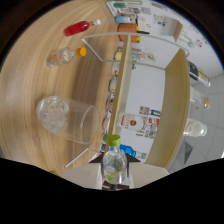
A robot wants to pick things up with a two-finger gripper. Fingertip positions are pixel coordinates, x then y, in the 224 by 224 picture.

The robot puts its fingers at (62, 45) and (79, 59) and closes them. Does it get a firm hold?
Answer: Yes

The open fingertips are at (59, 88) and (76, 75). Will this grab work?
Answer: No

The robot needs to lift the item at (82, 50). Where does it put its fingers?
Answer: [[70, 44], [71, 62]]

